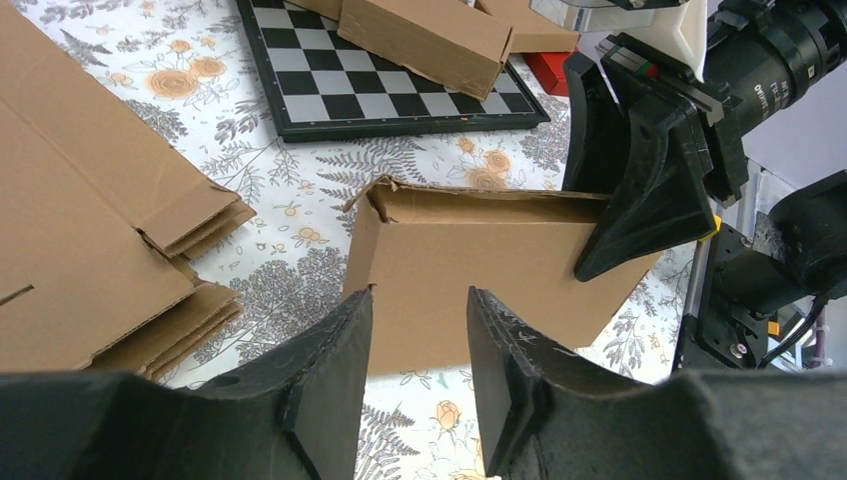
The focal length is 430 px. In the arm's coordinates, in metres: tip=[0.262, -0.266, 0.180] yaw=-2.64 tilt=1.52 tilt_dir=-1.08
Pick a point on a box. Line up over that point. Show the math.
Box: pixel (442, 239)
Going straight down, the gripper lands at: (348, 423)
Offset right in the image ≈ 0.022 m
Offset up in the image ≈ 0.057 m
Image right, in the arm's axes = (cos(yaw), sin(yaw)) = (cos(-2.64), sin(-2.64)) = (-0.877, -0.481)
Image up, in the arm's axes = (-sin(yaw), cos(yaw)) = (0.481, -0.877)
Move = offset right × image right + offset up × image up = 0.022 × (-0.877, -0.481) + 0.057 × (0.481, -0.877) = (0.008, -0.061) m
Goal = tip + move = (0.262, -0.266) + (0.008, -0.061) = (0.270, -0.327) m
Length of the move = √(0.008² + (-0.061)²) = 0.062 m
Already lined up (within 0.02 m)? 0.062 ≥ 0.02, so no
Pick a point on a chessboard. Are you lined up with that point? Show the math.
Chessboard: pixel (343, 95)
Going straight down, the gripper lands at: (348, 423)
Offset right in the image ≈ -0.044 m
Offset up in the image ≈ 0.297 m
Image right, in the arm's axes = (cos(yaw), sin(yaw)) = (cos(-2.64), sin(-2.64)) = (-0.877, -0.481)
Image up, in the arm's axes = (-sin(yaw), cos(yaw)) = (0.481, -0.877)
Move = offset right × image right + offset up × image up = -0.044 × (-0.877, -0.481) + 0.297 × (0.481, -0.877) = (0.181, -0.239) m
Goal = tip + move = (0.262, -0.266) + (0.181, -0.239) = (0.443, -0.505) m
Length of the move = √(0.181² + (-0.239)²) = 0.300 m
Lined up (within 0.02 m)? 0.300 ≥ 0.02, so no
